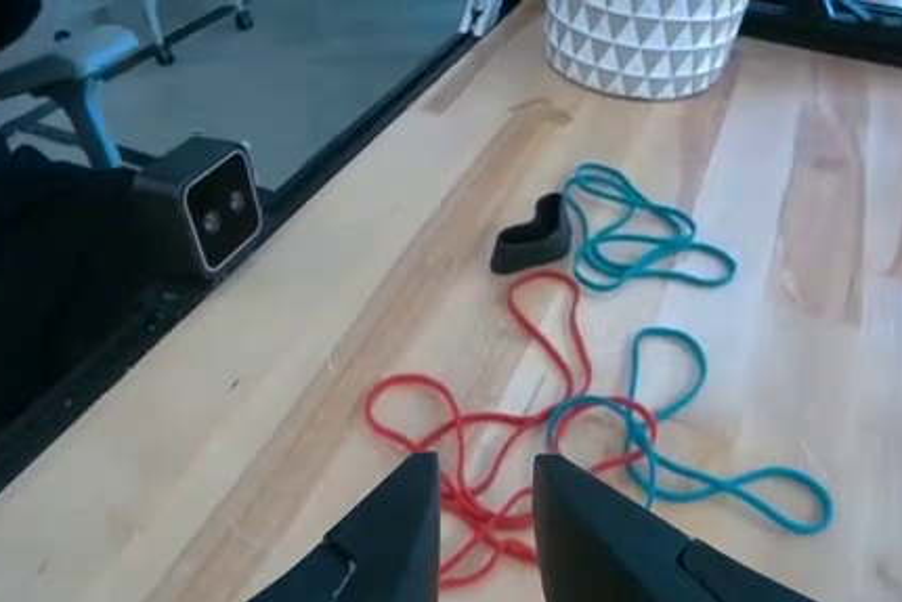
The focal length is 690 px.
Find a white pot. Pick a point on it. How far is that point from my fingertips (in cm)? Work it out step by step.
Where the fingertips would meet: pixel (503, 489), depth ≈ 10.9 cm
White pot: pixel (638, 49), depth ≈ 42.8 cm
Ahead = object depth - fingertip depth = 42.8 - 10.9 = 31.9 cm
Right of the fingertips ≈ 11.6 cm
Down from the fingertips ≈ -22.2 cm
Distance = √(ahead² + right² + down²) = √(31.9² + 11.6² + (-22.2)²) = 40.6 cm
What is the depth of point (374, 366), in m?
0.280
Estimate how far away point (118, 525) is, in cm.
22.7
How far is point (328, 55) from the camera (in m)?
2.420
